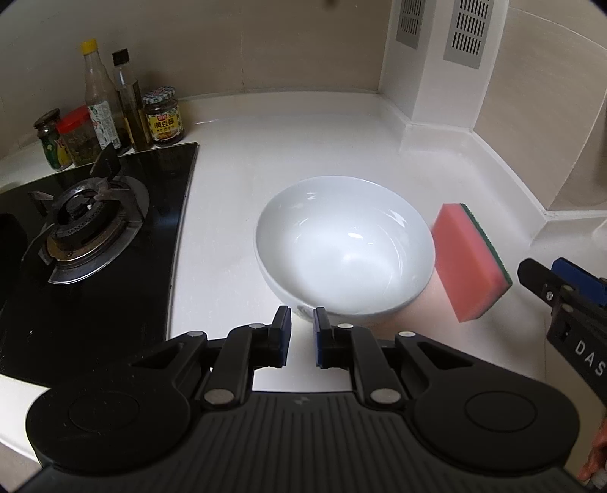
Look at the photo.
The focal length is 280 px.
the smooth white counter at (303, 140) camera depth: 18.3 inches
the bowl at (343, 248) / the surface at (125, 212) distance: 10.4 inches
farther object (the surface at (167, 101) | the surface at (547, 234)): the surface at (167, 101)
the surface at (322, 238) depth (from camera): 11.9 inches
